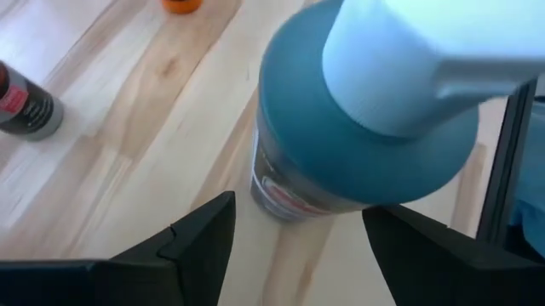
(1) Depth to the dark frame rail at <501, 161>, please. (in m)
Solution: 0.206 m
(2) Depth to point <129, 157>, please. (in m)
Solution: 0.180 m
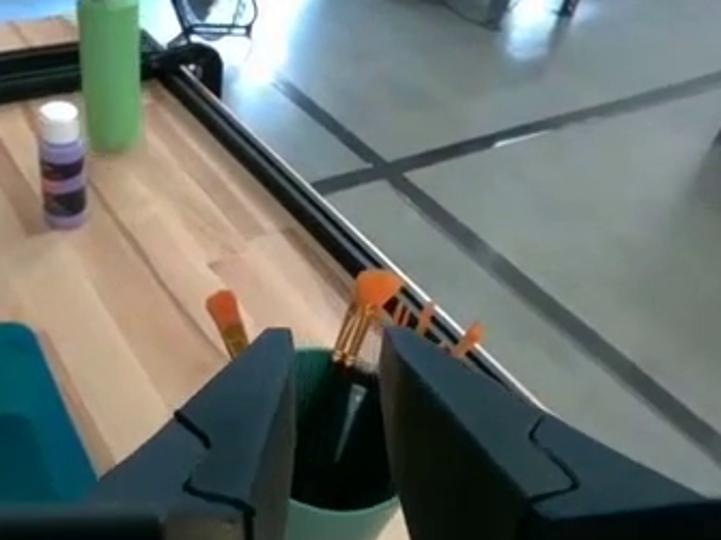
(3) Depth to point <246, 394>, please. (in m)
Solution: 0.081 m
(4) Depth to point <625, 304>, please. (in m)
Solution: 1.994 m
